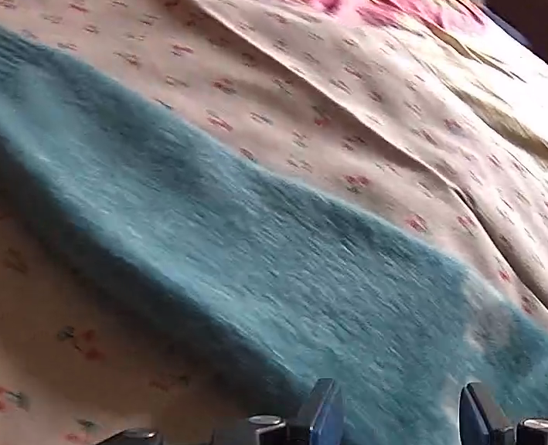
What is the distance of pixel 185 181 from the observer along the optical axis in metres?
0.277

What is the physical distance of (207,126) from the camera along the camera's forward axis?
0.335 meters

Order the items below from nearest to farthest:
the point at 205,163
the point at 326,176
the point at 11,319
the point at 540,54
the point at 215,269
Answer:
the point at 11,319
the point at 215,269
the point at 205,163
the point at 326,176
the point at 540,54

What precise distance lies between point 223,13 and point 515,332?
1.040 feet

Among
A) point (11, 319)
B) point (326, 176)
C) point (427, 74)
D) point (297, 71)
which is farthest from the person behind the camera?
point (427, 74)

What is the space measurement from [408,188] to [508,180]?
13.1 centimetres

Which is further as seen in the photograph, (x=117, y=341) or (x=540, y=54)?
(x=540, y=54)

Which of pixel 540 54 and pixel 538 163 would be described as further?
pixel 540 54

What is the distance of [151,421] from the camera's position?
18.6cm

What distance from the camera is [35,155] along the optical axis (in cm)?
23.6

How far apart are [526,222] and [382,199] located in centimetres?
14.6

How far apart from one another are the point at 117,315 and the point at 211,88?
0.193 m

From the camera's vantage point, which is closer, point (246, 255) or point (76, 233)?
point (76, 233)

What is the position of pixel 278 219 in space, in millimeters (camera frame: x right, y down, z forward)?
(2, -1, 278)

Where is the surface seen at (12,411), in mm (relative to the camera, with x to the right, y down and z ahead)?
(-92, 61, 176)

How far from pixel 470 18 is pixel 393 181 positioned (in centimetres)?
79.8

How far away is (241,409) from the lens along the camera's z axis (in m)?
0.199

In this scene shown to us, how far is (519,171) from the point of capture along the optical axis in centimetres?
45.2

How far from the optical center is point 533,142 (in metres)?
0.541

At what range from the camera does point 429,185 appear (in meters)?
0.360

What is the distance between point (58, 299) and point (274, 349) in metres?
0.089

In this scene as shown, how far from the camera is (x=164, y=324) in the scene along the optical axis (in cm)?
20.5

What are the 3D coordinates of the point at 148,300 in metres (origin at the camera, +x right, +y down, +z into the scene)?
(-0.047, 0.028, 0.208)
